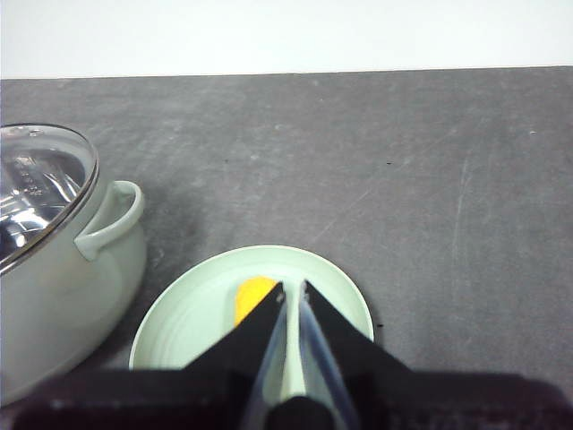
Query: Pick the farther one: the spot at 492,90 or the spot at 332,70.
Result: Comparing how far the spot at 492,90 and the spot at 332,70 are from the camera, the farther is the spot at 332,70.
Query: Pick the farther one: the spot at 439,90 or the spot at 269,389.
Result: Comparing how far the spot at 439,90 and the spot at 269,389 are from the camera, the farther is the spot at 439,90.
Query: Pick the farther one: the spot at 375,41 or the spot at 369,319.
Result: Comparing how far the spot at 375,41 and the spot at 369,319 are from the camera, the farther is the spot at 375,41.
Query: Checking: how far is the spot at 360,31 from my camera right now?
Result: The spot at 360,31 appears at a camera distance of 0.694 m.
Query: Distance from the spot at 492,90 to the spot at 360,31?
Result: The real-world distance between the spot at 360,31 and the spot at 492,90 is approximately 0.238 m.
